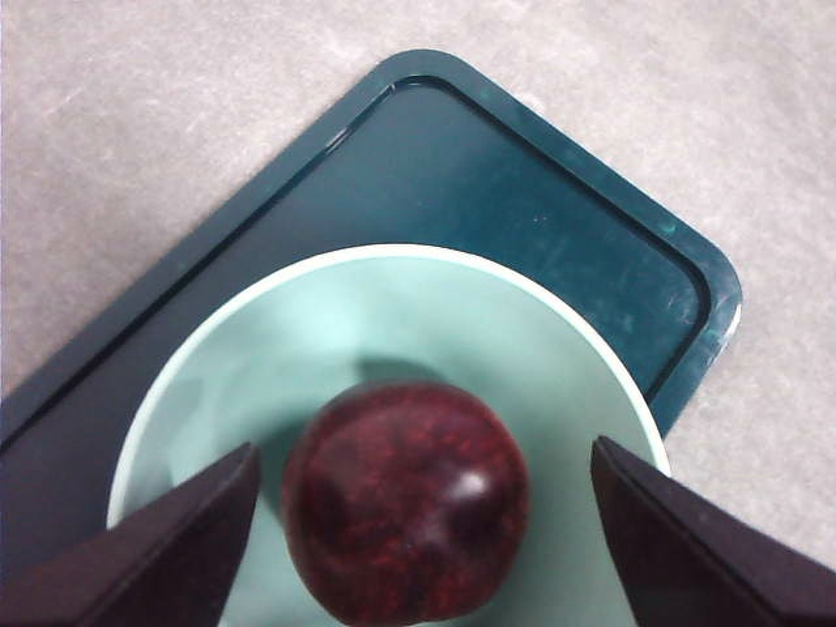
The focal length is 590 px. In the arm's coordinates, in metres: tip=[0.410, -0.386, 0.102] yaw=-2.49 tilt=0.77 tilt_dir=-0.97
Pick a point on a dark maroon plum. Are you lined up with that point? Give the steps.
Dark maroon plum: pixel (408, 497)
Where the gripper would land, going straight down: (430, 464)
Error right in the picture ≈ -0.005 m
Error up in the picture ≈ -0.006 m
Picture right, in the arm's axes = (cos(yaw), sin(yaw)) = (cos(-2.49), sin(-2.49)) = (-0.795, -0.606)
Picture up, in the arm's axes = (-sin(yaw), cos(yaw)) = (0.606, -0.795)
Move = error right × picture right + error up × picture up = -0.005 × (-0.795, -0.606) + (-0.006) × (0.606, -0.795) = (0.000, 0.008) m
New position = tip + move = (0.410, -0.386) + (0.000, 0.008) = (0.410, -0.378) m
Length of the move = √(0.000² + 0.008²) = 0.008 m
Lined up (within 0.02 m)? 0.008 < 0.02, so yes
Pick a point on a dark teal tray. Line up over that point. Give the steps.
Dark teal tray: pixel (523, 196)
Where the gripper would land, going straight down: (430, 464)
Error right in the picture ≈ 0.037 m
Error up in the picture ≈ 0.109 m
Picture right, in the arm's axes = (cos(yaw), sin(yaw)) = (cos(-2.49), sin(-2.49)) = (-0.795, -0.606)
Picture up, in the arm's axes = (-sin(yaw), cos(yaw)) = (0.606, -0.795)
Move = error right × picture right + error up × picture up = 0.037 × (-0.795, -0.606) + 0.109 × (0.606, -0.795) = (0.037, -0.109) m
New position = tip + move = (0.410, -0.386) + (0.037, -0.109) = (0.447, -0.495) m
Length of the move = √(0.037² + (-0.109)²) = 0.115 m
Already lined up (within 0.02 m)? 0.115 ≥ 0.02, so no
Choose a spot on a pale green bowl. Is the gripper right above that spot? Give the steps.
Pale green bowl: pixel (393, 307)
Where the gripper would land, going straight down: (430, 464)
Error right in the picture ≈ -0.009 m
Error up in the picture ≈ 0.049 m
Picture right, in the arm's axes = (cos(yaw), sin(yaw)) = (cos(-2.49), sin(-2.49)) = (-0.795, -0.606)
Picture up, in the arm's axes = (-sin(yaw), cos(yaw)) = (0.606, -0.795)
Move = error right × picture right + error up × picture up = -0.009 × (-0.795, -0.606) + 0.049 × (0.606, -0.795) = (0.037, -0.034) m
New position = tip + move = (0.410, -0.386) + (0.037, -0.034) = (0.447, -0.420) m
Length of the move = √(0.037² + (-0.034)²) = 0.050 m
Lined up (within 0.02 m)? 0.050 ≥ 0.02, so no
